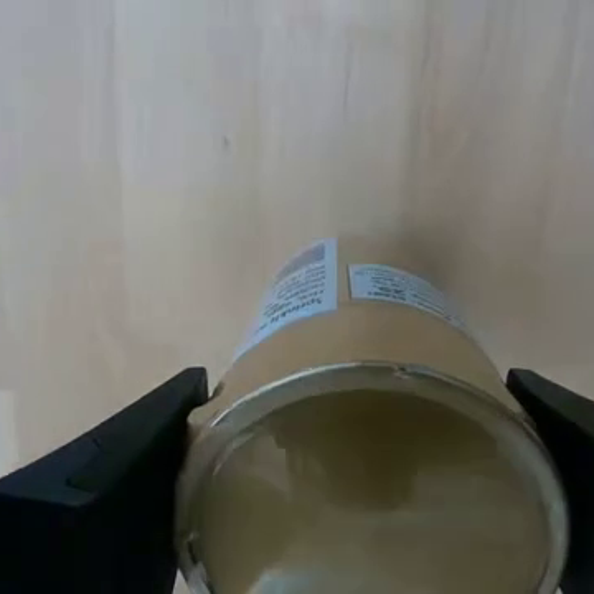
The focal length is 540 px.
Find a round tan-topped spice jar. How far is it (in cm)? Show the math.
Pixel: (372, 471)
Endpoints: (190, 415), (525, 415)
Size in pixels = 525 − 190 = 335 px
Physical size ≈ 4.9 cm
Distance = focal length × physical size ÷ size in pixels = 540 × 4.9 ÷ 335 = 7.9 cm
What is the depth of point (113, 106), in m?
0.17
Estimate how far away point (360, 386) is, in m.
0.07
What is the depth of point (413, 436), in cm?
7.7
